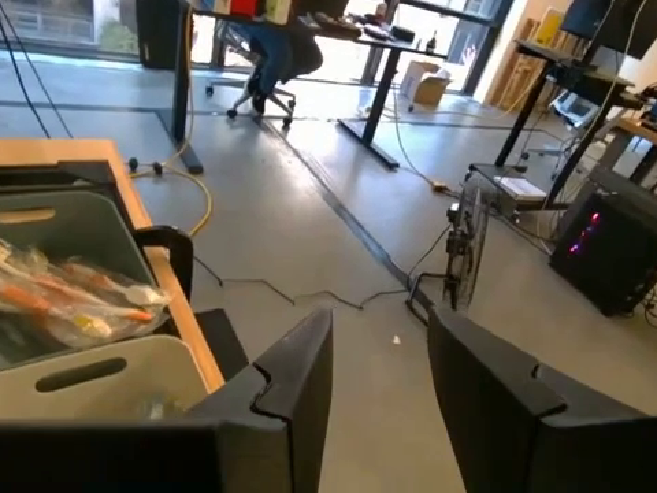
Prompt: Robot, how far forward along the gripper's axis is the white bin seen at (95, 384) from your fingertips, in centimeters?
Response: Close to 16.7cm.

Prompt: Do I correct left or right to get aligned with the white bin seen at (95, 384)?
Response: Looks like left.

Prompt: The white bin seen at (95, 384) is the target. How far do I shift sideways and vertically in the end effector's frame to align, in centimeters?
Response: It's 19.3cm left and 15.0cm down.

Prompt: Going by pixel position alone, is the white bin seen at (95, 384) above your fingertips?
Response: No.

